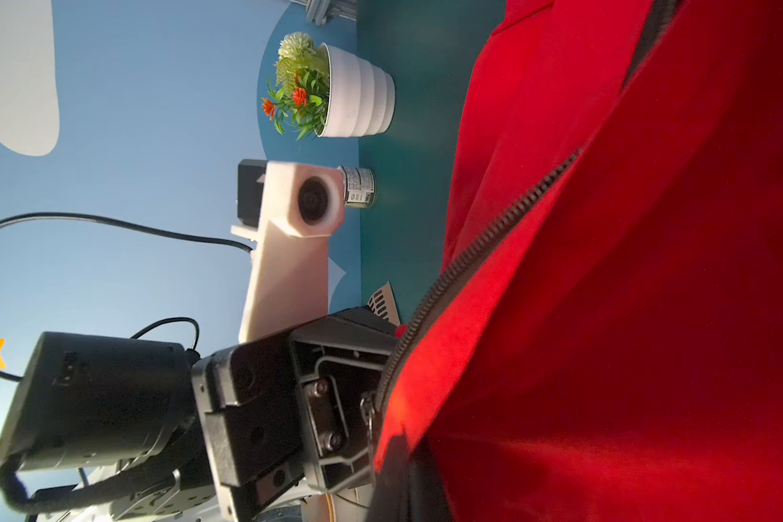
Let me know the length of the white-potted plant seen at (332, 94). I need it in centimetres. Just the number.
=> 18.4
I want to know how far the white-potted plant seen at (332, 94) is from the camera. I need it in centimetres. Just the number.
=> 47.5
